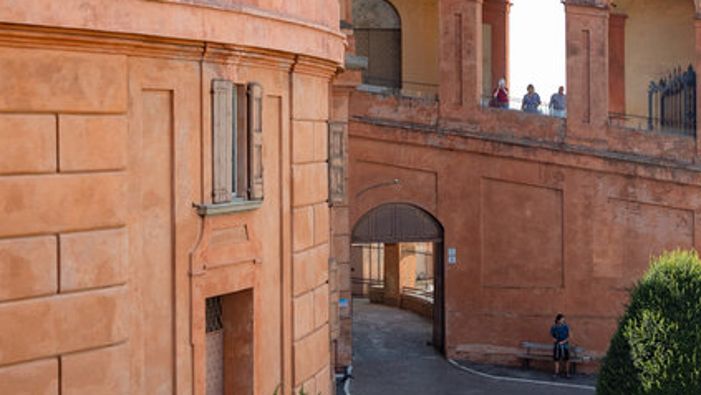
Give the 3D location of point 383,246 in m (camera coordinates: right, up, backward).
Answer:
(1.13, -1.60, -37.37)

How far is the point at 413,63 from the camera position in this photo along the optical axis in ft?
99.7

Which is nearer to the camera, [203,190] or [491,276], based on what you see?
[203,190]

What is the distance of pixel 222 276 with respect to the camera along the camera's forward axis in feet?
39.2

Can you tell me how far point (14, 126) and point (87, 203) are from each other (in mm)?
985

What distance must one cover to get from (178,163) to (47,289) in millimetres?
1889

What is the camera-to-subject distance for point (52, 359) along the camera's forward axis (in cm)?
1007

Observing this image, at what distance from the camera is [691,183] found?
2598cm

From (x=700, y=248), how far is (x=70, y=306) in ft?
62.8

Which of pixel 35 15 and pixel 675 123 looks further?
pixel 675 123

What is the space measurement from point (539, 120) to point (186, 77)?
1656cm

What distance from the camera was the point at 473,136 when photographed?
26.4 m

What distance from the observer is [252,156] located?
481 inches

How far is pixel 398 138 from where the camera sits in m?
26.2

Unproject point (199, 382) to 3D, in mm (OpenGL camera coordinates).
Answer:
(-1516, -1867, -11754)

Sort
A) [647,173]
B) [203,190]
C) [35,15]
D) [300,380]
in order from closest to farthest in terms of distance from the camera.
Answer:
[35,15], [203,190], [300,380], [647,173]

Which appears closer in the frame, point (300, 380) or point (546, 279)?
point (300, 380)

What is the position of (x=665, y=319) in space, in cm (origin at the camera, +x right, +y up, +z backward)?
(495, -191, -1740)

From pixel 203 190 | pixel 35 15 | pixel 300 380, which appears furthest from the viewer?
pixel 300 380

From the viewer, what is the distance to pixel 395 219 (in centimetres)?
2669

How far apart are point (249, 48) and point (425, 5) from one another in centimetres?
1887

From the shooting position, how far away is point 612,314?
26460mm

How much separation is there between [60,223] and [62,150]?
63 cm
